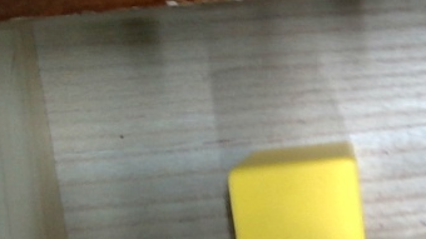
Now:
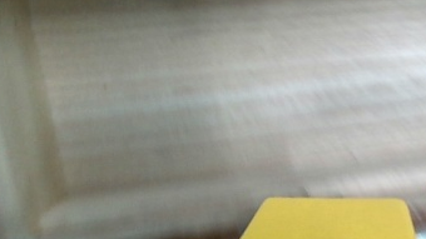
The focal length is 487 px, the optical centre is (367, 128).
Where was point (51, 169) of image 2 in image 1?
out of view
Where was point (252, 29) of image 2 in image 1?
[304, 67]
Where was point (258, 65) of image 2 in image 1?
[311, 113]
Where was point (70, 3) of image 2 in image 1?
[84, 35]
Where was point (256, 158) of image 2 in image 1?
hidden
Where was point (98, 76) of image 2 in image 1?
[113, 125]
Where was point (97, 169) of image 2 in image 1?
out of view
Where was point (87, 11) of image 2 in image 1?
[103, 45]
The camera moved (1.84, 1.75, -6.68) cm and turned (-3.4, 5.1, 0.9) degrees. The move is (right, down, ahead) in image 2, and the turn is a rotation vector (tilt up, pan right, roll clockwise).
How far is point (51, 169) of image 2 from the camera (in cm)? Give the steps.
In image 1: out of view, so can't triangulate
Estimated depth ≈ 27.6 cm
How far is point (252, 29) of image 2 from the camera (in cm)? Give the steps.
In image 1: (304, 67)
Lens distortion: small
With the camera's turn undone = (304, 67) rotated by (3.4, -5.1, -0.9) degrees = (257, 38)
Parallax in y = 38 − 29 = 9 px, too small to triangulate
Estimated depth ≈ 28.8 cm
